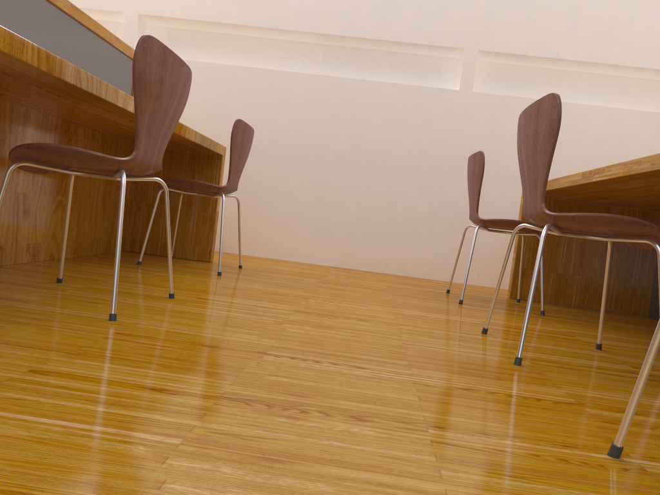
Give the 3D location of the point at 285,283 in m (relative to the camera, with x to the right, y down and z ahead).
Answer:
(-0.19, 0.16, 2.48)

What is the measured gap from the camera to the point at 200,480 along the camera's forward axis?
0.63 metres

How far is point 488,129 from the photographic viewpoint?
360cm

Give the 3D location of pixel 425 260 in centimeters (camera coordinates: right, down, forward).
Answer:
(61, 8, 366)

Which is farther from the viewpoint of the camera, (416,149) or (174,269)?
(416,149)

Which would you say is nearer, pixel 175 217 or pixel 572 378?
pixel 572 378

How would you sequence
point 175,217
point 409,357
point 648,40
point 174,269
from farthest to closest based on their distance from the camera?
point 648,40 → point 175,217 → point 174,269 → point 409,357

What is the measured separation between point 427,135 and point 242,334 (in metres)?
2.56

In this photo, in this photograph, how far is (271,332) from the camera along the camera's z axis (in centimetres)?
144

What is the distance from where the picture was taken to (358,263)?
3685 millimetres

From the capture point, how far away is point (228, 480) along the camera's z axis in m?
0.64

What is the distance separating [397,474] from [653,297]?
2.78 metres

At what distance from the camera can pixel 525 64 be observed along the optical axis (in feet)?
12.3

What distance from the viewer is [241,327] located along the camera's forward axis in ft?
4.77

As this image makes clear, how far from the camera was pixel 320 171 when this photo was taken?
12.1ft

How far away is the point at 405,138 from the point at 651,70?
5.17 feet

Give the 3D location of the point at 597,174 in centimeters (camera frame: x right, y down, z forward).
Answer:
(97, -26, 206)

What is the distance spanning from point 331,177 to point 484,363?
7.93 ft

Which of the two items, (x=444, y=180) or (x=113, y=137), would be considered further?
(x=444, y=180)

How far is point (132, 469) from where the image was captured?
2.08 feet

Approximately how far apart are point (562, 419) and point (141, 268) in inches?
72.1

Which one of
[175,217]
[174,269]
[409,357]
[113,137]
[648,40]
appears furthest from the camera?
[648,40]

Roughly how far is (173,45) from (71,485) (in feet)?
12.5
